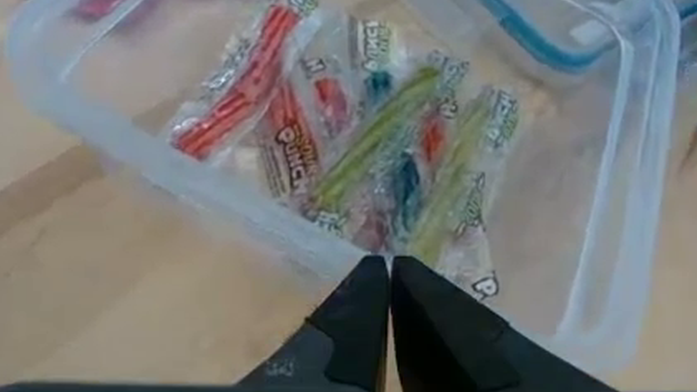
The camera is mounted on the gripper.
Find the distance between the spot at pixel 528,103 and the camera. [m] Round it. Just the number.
0.27
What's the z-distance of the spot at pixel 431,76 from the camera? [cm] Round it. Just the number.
25
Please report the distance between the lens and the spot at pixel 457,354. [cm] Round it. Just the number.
6
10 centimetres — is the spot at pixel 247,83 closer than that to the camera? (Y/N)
N
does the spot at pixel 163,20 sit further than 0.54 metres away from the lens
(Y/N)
N
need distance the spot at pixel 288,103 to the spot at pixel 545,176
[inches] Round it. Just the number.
5
